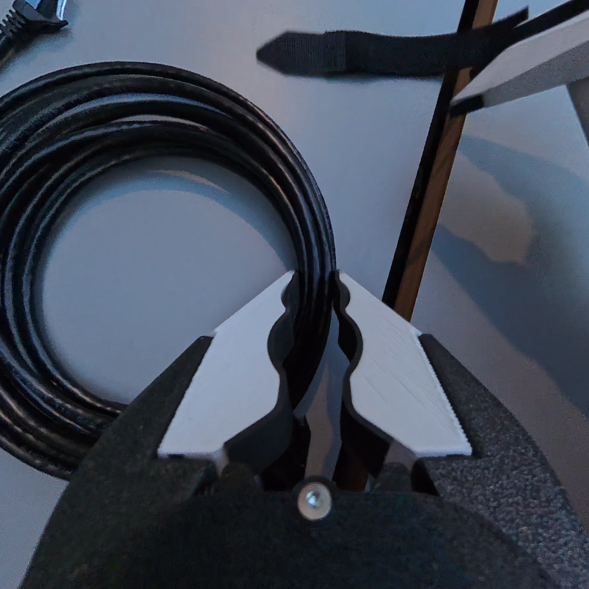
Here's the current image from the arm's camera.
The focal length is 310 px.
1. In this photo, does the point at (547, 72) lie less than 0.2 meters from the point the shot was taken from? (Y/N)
Y
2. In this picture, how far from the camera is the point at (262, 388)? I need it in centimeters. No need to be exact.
8 centimeters
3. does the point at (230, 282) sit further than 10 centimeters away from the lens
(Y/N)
Y
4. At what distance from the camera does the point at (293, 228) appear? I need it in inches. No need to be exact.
6 inches
